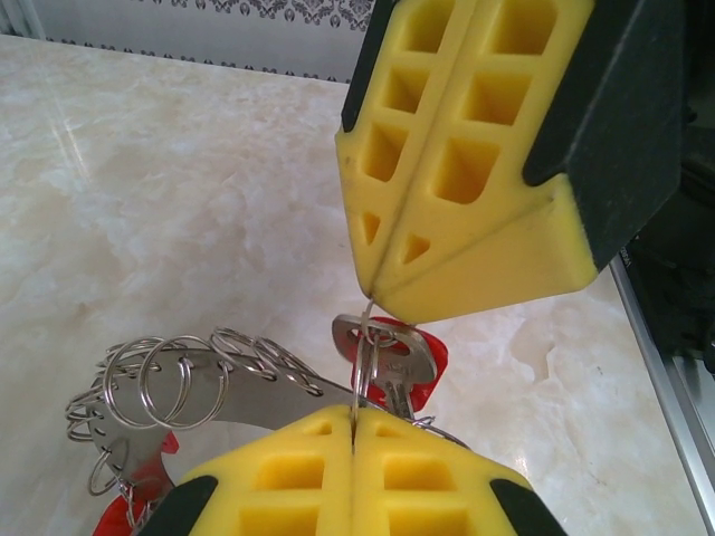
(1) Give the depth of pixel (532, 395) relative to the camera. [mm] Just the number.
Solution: 258
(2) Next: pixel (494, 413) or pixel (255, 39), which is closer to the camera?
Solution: pixel (494, 413)
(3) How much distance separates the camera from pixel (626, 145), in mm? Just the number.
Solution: 68
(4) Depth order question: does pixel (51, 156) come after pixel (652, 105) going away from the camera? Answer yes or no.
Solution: Yes
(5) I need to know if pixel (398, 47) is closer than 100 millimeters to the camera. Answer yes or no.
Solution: Yes
